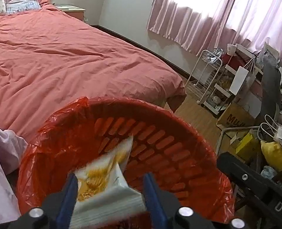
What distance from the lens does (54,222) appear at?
0.204ft

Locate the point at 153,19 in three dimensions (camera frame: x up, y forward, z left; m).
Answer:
(1.300, 2.246, -0.215)

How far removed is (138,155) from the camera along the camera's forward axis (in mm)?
347

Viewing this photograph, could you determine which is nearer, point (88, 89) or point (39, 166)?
point (39, 166)

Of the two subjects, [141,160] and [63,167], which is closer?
[63,167]

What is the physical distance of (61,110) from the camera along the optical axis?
22.5 cm

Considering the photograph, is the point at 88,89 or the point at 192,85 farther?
the point at 192,85

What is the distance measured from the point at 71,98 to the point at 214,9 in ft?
6.553

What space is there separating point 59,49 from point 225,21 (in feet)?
5.794

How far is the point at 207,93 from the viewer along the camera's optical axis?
1909 mm

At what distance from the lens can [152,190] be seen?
0.317 ft

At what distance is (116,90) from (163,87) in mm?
334

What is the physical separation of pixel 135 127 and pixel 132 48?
100.1 cm

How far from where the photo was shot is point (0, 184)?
0.122m

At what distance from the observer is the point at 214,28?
72.23 inches

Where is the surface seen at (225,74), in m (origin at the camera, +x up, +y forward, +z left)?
(0.439, 1.747, -0.906)

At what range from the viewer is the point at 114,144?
12.73 inches
